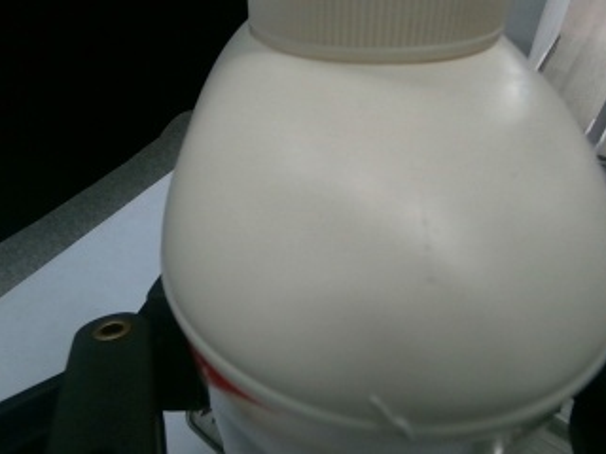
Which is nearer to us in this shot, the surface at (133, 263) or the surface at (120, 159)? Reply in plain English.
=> The surface at (133, 263) is closest.
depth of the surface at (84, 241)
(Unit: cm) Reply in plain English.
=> It's roughly 41.9 centimetres from the lens.
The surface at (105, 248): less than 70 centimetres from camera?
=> Yes.
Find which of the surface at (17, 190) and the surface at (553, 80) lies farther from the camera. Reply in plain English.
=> the surface at (553, 80)
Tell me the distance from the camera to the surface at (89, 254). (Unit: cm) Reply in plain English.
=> Approximately 40.6 centimetres.
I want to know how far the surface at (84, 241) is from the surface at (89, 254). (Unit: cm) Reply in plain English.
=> About 2.2 centimetres, straight-line.
